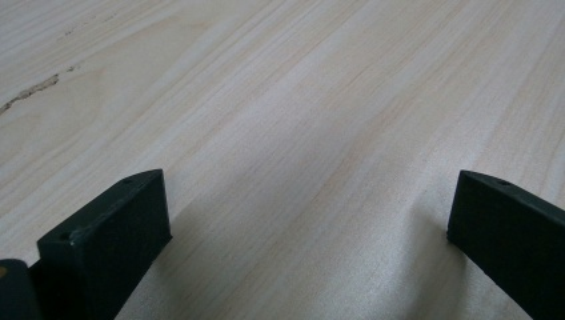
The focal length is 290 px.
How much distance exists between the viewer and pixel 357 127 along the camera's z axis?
0.381 feet

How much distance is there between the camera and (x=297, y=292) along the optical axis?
0.089 meters

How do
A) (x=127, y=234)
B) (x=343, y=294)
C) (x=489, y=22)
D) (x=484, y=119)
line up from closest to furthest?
(x=127, y=234) < (x=343, y=294) < (x=484, y=119) < (x=489, y=22)

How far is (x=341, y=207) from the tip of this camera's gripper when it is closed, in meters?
0.019

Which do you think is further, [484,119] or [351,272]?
[484,119]

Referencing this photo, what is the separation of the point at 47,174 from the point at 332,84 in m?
0.118

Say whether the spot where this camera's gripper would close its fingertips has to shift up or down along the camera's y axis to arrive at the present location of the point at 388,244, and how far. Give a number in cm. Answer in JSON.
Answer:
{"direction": "down", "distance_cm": 2.1}

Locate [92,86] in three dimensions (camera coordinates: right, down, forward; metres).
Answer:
(-0.083, -0.033, 0.126)

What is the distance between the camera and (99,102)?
0.400 feet

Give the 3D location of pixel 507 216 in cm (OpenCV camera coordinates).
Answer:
(5.3, 1.3, 6.8)

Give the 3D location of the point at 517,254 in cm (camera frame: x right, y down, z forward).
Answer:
(5.4, 2.2, 6.6)

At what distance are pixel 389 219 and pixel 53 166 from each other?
0.125 meters

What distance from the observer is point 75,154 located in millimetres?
111

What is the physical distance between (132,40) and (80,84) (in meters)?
0.032

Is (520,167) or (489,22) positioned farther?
(489,22)

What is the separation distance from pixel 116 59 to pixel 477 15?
17.9 cm

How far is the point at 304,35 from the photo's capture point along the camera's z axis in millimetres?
140

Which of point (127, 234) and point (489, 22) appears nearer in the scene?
point (127, 234)

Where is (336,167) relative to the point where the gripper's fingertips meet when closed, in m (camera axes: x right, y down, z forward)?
(0.011, -0.005, -0.005)

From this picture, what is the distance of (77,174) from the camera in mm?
107

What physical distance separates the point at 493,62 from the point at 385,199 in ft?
0.292

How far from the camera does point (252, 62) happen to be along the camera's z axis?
0.434 ft

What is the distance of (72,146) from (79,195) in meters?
0.022

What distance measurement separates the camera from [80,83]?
0.127m

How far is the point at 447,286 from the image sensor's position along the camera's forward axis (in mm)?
90

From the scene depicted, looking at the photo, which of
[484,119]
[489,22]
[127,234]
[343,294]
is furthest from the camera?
[489,22]

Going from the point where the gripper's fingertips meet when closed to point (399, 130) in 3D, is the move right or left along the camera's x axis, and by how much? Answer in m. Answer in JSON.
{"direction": "right", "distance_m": 0.037}
